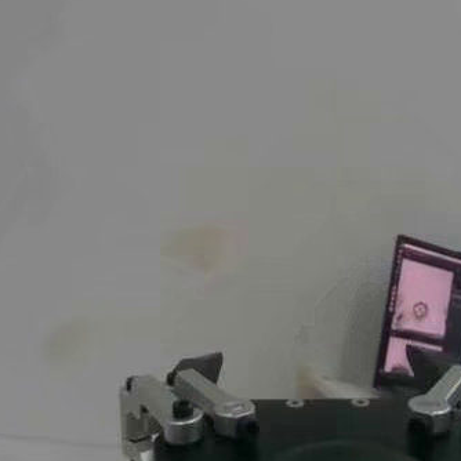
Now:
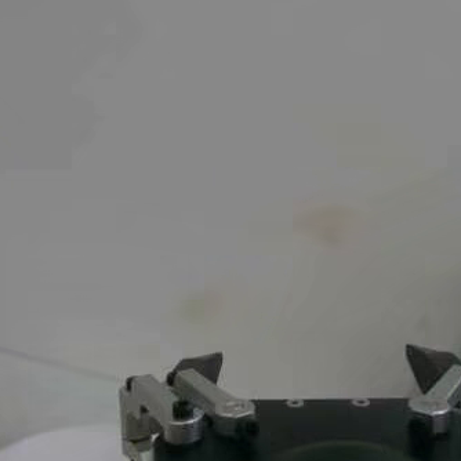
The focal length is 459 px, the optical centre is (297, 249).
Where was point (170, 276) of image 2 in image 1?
[24, 312]
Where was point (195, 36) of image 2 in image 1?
[37, 56]
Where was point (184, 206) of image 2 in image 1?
[36, 236]
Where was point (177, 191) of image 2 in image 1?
[27, 220]
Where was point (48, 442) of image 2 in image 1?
out of view
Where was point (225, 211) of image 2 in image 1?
[84, 239]
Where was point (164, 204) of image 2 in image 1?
[13, 236]
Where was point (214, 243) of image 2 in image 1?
[73, 273]
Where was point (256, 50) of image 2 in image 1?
[107, 70]
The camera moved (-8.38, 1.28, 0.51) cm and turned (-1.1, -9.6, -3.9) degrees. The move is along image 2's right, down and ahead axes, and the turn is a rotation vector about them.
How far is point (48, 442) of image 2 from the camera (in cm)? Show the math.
In image 1: out of view, so can't triangulate
Depth by eye ≈ 43.0 cm
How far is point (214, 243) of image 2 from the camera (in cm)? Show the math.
In image 1: (73, 273)
Lens distortion: small
Corrected for the turn = (73, 273) rotated by (1.1, 9.6, 3.9) degrees = (161, 251)
Parallax in x = 161 - 214 = -53 px
Pixels from centre = 161 - 297 = -136 px
Depth = (focal length · move right - pixels from centre · move ahead) / parallax = (459 · (-8.38) - (-136) · 0.51) / (-53) = (-3846.42 - (-69.36)) / (-53) = -3777.06 / (-53) = 71.3 cm
